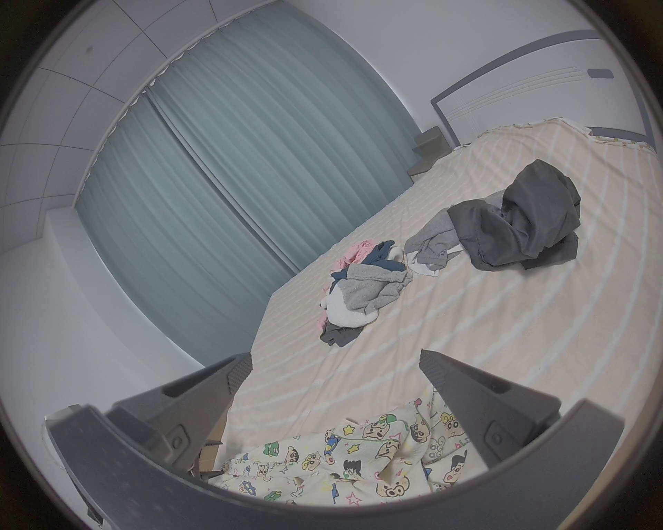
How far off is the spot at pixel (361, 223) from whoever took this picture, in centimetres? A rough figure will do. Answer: Around 148 centimetres.
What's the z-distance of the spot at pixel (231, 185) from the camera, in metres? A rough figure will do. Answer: Around 1.21 metres.
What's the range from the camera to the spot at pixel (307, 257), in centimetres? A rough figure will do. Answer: Around 149 centimetres.
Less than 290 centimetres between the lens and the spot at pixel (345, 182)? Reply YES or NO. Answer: YES.
